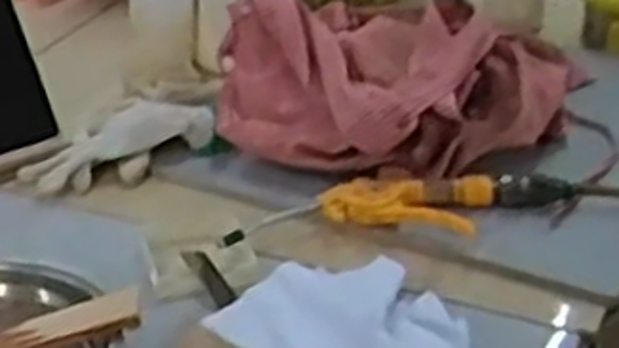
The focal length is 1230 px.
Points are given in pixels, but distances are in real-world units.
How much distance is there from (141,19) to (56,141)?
0.18 meters

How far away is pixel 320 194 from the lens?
971 mm

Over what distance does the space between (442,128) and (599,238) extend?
0.16m

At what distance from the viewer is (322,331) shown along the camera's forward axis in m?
0.80

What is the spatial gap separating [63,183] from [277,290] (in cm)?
23.8

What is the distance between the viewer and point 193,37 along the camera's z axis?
3.939 feet

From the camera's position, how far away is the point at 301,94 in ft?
3.31

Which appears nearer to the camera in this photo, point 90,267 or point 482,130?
point 90,267

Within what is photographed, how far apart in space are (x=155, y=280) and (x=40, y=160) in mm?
193

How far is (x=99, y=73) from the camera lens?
1.14m

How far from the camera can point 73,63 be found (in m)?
1.14

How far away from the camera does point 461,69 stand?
3.338 ft

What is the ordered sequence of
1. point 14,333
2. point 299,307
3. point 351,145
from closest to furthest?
point 14,333
point 299,307
point 351,145

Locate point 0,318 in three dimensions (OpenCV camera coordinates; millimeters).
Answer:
(-192, 90, 756)

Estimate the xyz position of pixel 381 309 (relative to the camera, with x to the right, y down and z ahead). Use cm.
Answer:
(4.7, 8.9, 80.4)

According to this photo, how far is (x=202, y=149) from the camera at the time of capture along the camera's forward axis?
103.1 centimetres

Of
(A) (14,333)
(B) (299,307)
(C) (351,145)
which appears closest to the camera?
(A) (14,333)

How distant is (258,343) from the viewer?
0.81 meters

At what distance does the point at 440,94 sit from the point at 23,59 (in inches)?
14.06

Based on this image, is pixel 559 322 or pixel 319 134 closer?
pixel 559 322

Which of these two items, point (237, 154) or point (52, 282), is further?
point (237, 154)

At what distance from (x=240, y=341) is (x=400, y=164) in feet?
0.81

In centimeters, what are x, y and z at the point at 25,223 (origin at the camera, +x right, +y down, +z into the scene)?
(-22.4, 3.9, 96.0)
